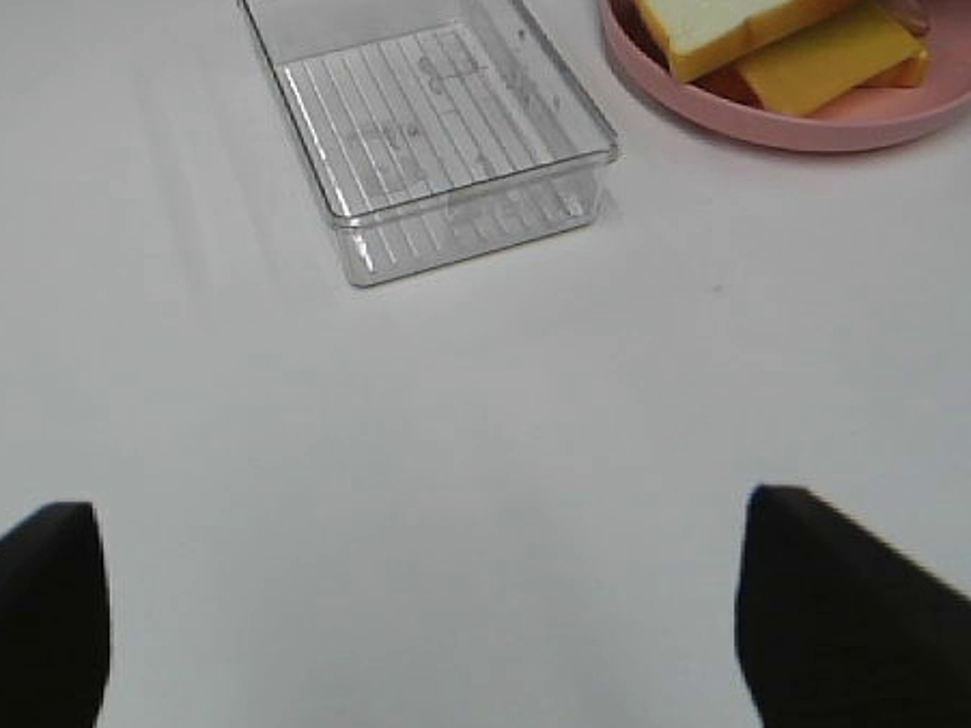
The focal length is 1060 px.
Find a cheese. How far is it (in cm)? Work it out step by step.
Pixel: (795, 76)
Edges: (813, 26), (845, 90)
Size in the image = √((845 - 813)² + (90 - 26)²) = 72 px
Physical size ≈ 3.8 cm
Depth = focal length · physical size / size in the image = 1060 · 3.8 / 72 = 55.9 cm
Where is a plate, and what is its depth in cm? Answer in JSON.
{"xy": [967, 1], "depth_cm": 57.0}
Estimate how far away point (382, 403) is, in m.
0.434
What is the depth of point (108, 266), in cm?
48.9
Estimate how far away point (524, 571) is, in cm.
38.2
